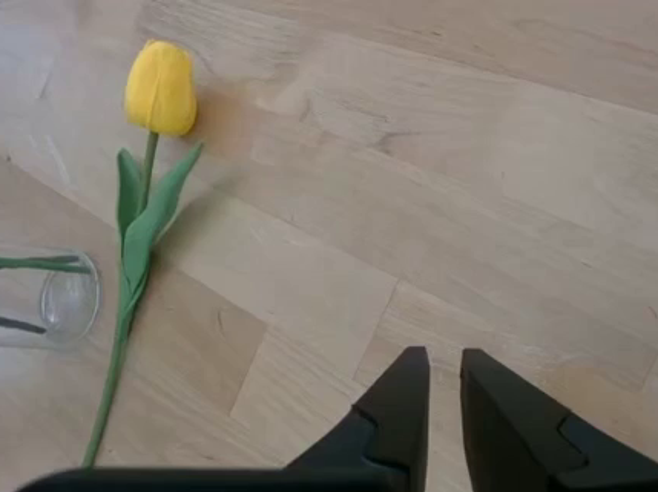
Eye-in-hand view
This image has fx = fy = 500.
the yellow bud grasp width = 3.2 cm.
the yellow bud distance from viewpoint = 24.6 cm.
